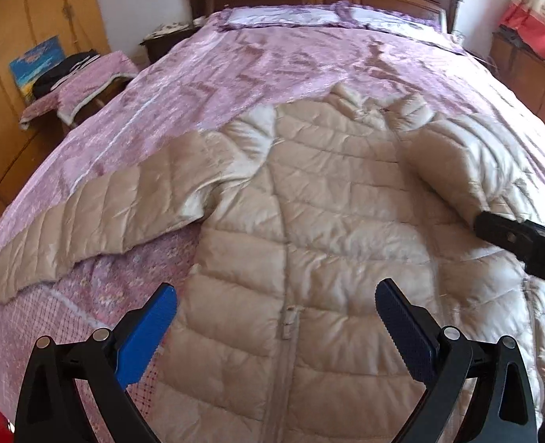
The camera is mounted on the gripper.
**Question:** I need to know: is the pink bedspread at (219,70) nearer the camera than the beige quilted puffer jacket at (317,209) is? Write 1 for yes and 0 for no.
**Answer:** 0

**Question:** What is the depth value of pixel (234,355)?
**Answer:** 14.8 cm

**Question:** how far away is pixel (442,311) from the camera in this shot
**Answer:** 14.9 cm

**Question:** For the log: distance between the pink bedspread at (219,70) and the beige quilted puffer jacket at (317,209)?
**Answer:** 55.6 cm

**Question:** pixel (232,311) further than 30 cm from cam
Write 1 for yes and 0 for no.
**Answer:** 0

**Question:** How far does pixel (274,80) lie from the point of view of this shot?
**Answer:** 46.2 cm

